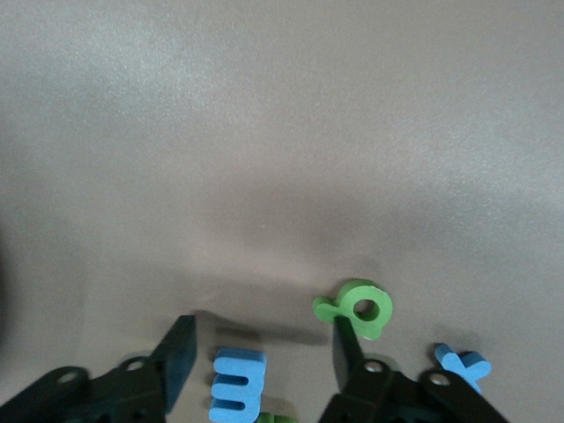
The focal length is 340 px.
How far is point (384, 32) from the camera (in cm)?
13.6
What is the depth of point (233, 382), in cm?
16.1
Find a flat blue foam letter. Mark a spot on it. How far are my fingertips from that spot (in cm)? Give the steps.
Where the fingertips would meet: pixel (263, 344), depth: about 16.4 cm
Flat blue foam letter: pixel (236, 389), depth: about 16.0 cm
Forward = object depth - fingertip depth = 16.0 - 16.4 = -0.4 cm
Right of the fingertips: about -1.2 cm
Down from the fingertips: about 2.0 cm
Total distance = sqrt(forward^2 + right^2 + down^2) = sqrt((-0.4)^2 + (-1.2)^2 + 2.0^2) = 2.4 cm
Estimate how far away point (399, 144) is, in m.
0.144
